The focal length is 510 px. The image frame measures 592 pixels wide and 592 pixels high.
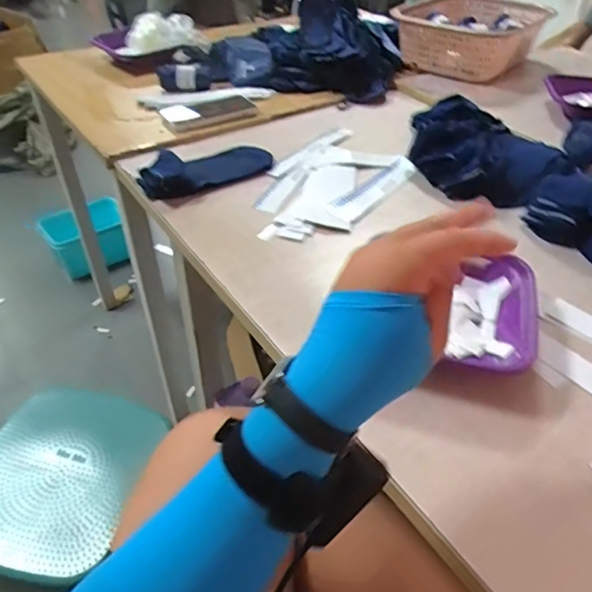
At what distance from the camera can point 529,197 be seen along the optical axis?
0.694m

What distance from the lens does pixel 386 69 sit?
107.8 centimetres

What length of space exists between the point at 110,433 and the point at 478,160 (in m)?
0.677

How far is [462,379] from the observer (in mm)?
462

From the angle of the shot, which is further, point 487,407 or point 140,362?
point 140,362

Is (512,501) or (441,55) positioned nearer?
(512,501)

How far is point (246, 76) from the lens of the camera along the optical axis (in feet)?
3.367

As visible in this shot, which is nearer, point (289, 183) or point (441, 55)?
point (289, 183)

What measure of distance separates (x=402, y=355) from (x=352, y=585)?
269 mm

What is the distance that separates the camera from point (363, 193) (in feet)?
2.425

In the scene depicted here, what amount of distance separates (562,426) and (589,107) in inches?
30.51

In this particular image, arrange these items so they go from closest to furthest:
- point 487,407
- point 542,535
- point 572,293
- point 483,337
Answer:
point 542,535
point 487,407
point 483,337
point 572,293

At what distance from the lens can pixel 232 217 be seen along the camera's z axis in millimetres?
685

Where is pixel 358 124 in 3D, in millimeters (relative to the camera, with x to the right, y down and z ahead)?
(115, -316, 934)

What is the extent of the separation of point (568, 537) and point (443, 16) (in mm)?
1149

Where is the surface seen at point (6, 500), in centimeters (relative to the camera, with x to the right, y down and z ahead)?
(-41.5, 29.3, 74.4)

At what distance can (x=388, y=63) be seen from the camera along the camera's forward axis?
1.079 m

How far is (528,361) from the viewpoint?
466 mm

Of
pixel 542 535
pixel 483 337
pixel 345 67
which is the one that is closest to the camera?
pixel 542 535

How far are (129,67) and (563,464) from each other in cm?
118.9

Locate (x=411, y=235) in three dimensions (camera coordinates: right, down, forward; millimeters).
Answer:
(70, -37, 309)

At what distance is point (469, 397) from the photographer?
17.72 inches
